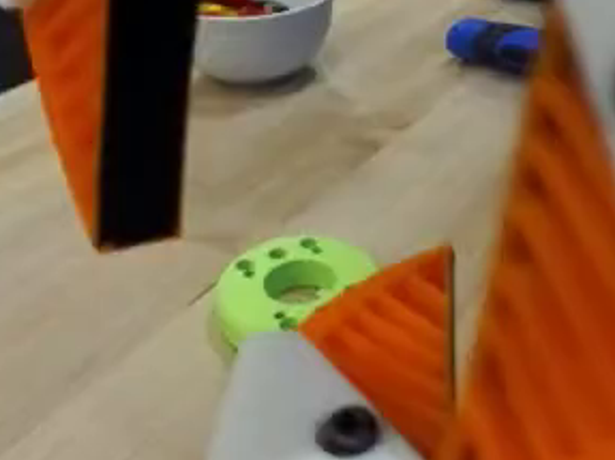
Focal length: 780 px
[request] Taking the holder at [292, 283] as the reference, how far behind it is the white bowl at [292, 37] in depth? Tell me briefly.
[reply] Looks like 18.7 centimetres.
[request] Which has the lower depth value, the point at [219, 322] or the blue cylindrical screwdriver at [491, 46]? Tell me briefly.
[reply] Should be the point at [219, 322].
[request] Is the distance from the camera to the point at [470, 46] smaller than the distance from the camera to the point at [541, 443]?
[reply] nope
